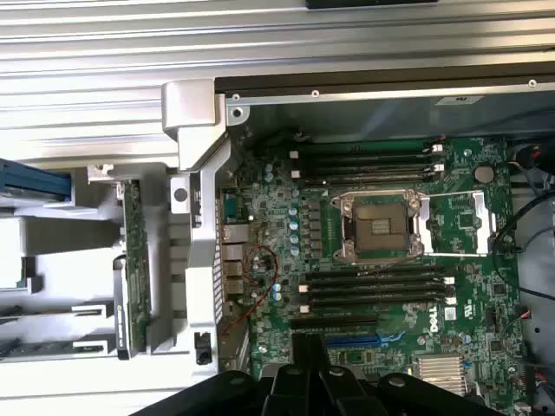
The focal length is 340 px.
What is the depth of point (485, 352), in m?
0.352
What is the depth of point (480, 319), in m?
0.354
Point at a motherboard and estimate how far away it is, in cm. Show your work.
Location: (357, 244)
Opposite edges: (372, 141), (372, 377)
Apparent size = 377 - 141 = 236 px
True size ~ 24.6 cm
Depth = focal length * true size / apparent size = 340 * 24.6 / 236 = 35.4 cm
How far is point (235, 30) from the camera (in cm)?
38.8
